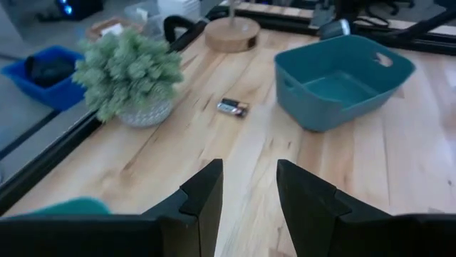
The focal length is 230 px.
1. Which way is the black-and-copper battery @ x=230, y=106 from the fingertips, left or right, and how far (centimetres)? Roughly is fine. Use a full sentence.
Measured sideways from the fingers, the position of the black-and-copper battery @ x=230, y=106 is 1 cm left.
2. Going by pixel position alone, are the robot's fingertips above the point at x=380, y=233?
Yes.
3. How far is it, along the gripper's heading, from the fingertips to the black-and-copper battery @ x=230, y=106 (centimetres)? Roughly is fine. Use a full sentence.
Looking down the gripper's axis, the fingertips are behind the black-and-copper battery @ x=230, y=106 by 29 cm.
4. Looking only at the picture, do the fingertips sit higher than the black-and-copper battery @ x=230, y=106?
No.
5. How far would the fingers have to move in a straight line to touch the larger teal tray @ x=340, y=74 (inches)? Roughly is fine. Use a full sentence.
The larger teal tray @ x=340, y=74 is located 17 in from the end effector's fingertips.
